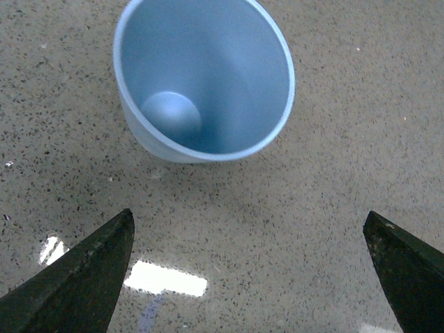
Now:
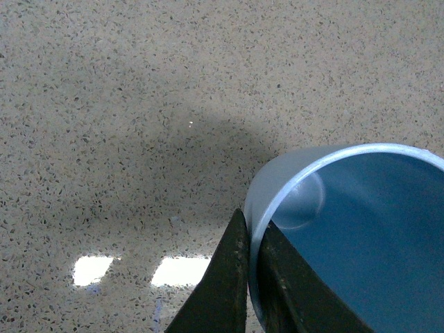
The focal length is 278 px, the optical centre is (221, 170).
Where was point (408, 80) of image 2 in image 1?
out of view
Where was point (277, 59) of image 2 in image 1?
[367, 116]
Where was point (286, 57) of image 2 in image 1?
[374, 116]
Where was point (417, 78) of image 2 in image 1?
out of view
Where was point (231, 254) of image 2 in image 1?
on the gripper
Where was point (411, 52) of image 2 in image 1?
out of view
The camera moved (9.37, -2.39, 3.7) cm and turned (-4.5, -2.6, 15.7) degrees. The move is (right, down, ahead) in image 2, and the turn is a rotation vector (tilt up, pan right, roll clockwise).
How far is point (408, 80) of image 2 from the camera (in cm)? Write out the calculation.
Same point in image 1: out of view, so can't triangulate
Estimated depth ≈ 28.1 cm
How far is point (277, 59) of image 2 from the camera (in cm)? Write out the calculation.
Same point in image 1: (367, 116)
Lens distortion: small
Without the rotation = (367, 116) rotated by (4.5, 2.6, -15.7) degrees = (363, 50)
Parallax in x = 363 - 277 = 86 px
Pixels from centre = 363 - 221 = 142 px
Depth = (focal length · move right - pixels from centre · move ahead) / parallax = (278 · 9.37 - 142 · 3.7) / 86 = (2604.86 - 525.4) / 86 = 2079.46 / 86 = 24.2 cm
